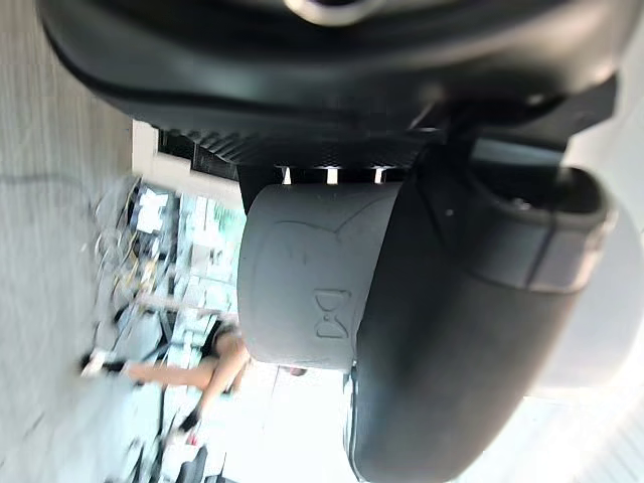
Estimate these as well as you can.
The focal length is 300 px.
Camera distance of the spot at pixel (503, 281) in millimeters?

Approx. 46 mm.

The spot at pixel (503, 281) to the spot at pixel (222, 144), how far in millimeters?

Approx. 67 mm.

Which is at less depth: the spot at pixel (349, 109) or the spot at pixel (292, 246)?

The spot at pixel (349, 109).

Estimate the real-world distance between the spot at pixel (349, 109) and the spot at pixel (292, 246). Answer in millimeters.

Approx. 43 mm.

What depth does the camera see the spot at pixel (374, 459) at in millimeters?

Approx. 71 mm.

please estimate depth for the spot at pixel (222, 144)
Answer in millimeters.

Approx. 73 mm.

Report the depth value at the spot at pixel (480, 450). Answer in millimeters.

Approx. 64 mm.

